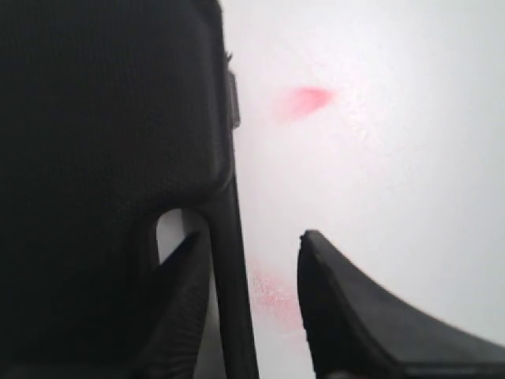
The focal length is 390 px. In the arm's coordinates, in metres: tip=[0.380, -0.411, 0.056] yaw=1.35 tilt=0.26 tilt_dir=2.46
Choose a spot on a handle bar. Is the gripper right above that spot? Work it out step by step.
Handle bar: at (235, 284)
Going straight down, the gripper lands at: (244, 239)
Error right in the image ≈ -0.003 m
Error up in the image ≈ -0.017 m
Image right, in the arm's axes = (cos(yaw), sin(yaw)) = (cos(1.35), sin(1.35)) = (0.219, 0.976)
Image up, in the arm's axes = (-sin(yaw), cos(yaw)) = (-0.976, 0.219)
Move = error right * image right + error up * image up = -0.003 * (0.219, 0.976) + (-0.017) * (-0.976, 0.219) = (0.016, -0.007) m
New position = tip + move = (0.380, -0.411) + (0.016, -0.007) = (0.396, -0.418) m
Length of the move = sqrt(0.016^2 + (-0.007)^2) = 0.017 m
Lined up (within 0.02 m)? 0.017 < 0.02, so yes
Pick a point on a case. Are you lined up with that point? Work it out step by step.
Case: at (102, 141)
Going straight down, the gripper lands at: (244, 239)
Error right in the image ≈ -0.049 m
Error up in the image ≈ 0.040 m
Image right, in the arm's axes = (cos(yaw), sin(yaw)) = (cos(1.35), sin(1.35)) = (0.219, 0.976)
Image up, in the arm's axes = (-sin(yaw), cos(yaw)) = (-0.976, 0.219)
Move = error right * image right + error up * image up = -0.049 * (0.219, 0.976) + 0.040 * (-0.976, 0.219) = (-0.050, -0.039) m
New position = tip + move = (0.380, -0.411) + (-0.050, -0.039) = (0.330, -0.450) m
Length of the move = sqrt((-0.050)^2 + (-0.039)^2) = 0.063 m
Lined up (within 0.02 m)? 0.063 >= 0.02, so no
